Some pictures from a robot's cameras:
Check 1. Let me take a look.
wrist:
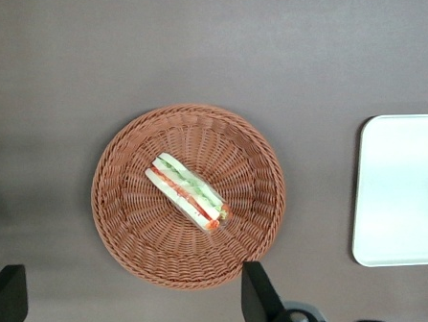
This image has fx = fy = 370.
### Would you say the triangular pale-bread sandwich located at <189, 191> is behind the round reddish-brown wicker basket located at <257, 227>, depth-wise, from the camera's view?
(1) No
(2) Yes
1

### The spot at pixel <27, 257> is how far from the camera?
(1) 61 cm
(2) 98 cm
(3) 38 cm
1

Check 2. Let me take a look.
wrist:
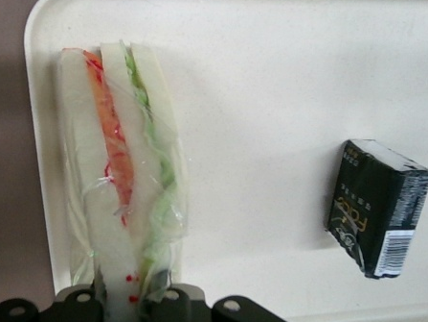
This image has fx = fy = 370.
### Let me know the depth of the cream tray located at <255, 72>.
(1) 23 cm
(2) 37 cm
1

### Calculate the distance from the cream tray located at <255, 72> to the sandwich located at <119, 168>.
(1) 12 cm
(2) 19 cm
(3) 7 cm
1

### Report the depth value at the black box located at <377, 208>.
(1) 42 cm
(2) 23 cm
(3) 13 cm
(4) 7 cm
2

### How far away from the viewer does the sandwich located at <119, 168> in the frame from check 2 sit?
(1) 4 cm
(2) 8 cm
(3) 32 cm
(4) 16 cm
4

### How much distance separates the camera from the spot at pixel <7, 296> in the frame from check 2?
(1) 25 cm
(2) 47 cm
1

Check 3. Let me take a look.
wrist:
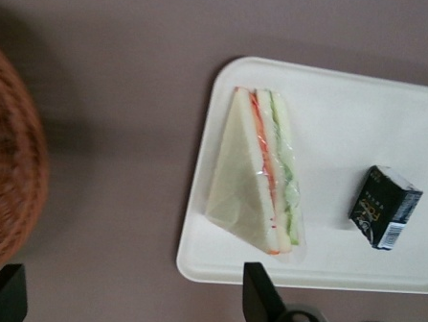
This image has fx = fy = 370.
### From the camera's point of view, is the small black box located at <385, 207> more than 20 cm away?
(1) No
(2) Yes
2

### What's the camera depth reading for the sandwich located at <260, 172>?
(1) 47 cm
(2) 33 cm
2

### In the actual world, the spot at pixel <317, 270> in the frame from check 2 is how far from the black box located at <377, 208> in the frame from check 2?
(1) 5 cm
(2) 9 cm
2

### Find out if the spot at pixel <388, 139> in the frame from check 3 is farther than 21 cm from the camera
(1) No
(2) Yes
2

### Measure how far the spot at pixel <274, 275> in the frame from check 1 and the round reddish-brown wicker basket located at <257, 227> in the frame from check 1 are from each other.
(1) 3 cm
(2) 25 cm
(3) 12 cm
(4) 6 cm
3

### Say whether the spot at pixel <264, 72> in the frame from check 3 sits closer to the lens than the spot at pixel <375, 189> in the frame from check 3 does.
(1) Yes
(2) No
1

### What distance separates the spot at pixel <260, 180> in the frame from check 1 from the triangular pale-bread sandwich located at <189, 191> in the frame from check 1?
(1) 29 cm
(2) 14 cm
2

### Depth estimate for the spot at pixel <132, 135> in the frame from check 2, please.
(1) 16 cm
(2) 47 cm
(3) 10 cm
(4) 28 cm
1

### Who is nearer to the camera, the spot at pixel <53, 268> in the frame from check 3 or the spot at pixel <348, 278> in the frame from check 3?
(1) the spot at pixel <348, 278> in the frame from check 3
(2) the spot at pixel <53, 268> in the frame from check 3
2

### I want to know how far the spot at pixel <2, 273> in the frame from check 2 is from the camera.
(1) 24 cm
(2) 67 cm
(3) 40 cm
1

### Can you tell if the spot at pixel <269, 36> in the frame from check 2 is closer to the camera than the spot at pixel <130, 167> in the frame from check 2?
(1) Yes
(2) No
2

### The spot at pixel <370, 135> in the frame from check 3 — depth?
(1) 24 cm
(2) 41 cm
2

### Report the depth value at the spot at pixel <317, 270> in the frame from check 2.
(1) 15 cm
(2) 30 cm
2

